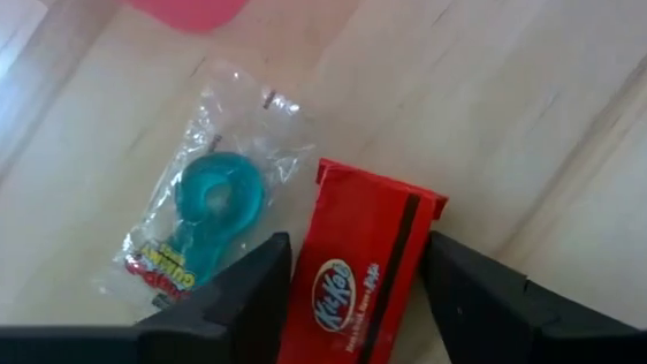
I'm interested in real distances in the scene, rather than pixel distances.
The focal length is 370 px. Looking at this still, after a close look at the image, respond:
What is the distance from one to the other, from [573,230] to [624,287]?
0.064ft

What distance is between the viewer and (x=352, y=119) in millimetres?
108

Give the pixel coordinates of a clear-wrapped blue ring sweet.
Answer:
(212,207)

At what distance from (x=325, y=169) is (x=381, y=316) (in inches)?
1.49

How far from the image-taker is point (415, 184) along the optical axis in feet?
0.346

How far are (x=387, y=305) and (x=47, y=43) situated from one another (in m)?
0.134

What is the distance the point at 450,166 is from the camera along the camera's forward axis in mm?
104

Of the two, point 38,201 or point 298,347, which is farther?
point 38,201

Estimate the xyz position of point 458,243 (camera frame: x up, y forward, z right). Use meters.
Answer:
(-0.016, 0.096, 0.035)

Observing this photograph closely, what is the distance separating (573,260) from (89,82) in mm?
154

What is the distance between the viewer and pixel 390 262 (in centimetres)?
8.8

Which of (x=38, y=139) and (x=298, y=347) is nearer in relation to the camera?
(x=298, y=347)

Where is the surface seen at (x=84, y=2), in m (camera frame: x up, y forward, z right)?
(0.058, 0.119, -0.077)

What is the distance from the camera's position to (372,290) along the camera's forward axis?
8.8cm

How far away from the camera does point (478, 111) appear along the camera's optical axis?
0.339ft

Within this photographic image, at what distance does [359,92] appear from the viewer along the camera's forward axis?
10.8 centimetres

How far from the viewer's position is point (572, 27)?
0.329 ft
